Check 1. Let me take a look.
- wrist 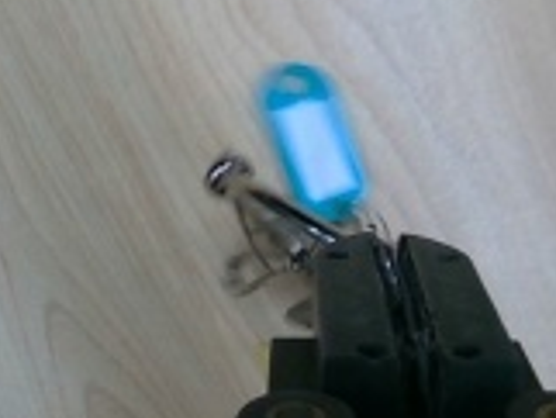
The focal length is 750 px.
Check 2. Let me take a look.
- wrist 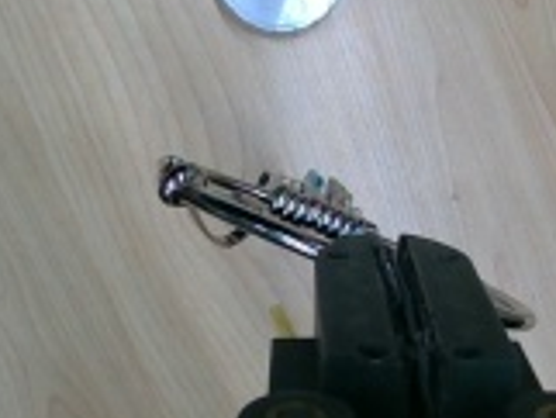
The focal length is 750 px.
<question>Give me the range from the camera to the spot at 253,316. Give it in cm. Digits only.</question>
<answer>36</answer>
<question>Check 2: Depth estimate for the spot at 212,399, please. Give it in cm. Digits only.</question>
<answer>36</answer>
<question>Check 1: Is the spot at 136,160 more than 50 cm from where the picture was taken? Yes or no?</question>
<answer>no</answer>
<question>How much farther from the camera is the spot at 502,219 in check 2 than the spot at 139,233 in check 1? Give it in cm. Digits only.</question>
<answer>13</answer>
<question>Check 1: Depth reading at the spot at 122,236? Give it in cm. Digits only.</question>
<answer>23</answer>
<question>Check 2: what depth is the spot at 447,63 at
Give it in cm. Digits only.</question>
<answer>35</answer>
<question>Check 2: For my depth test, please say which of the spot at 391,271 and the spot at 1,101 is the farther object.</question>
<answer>spot at 1,101</answer>
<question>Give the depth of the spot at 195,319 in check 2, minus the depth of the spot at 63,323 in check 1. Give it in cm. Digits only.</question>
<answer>12</answer>
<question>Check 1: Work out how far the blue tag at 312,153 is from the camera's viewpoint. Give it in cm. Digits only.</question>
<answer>23</answer>
